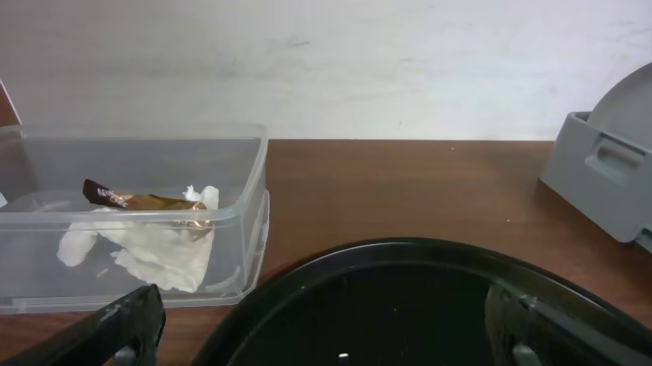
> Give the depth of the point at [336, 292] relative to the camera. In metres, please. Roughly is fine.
Close to 0.31 metres.
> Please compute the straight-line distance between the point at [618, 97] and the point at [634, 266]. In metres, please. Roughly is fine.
About 0.22 metres, straight-line.
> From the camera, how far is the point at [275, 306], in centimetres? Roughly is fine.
I'd estimate 29 centimetres.
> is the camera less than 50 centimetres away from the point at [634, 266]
yes
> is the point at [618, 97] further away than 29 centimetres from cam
yes
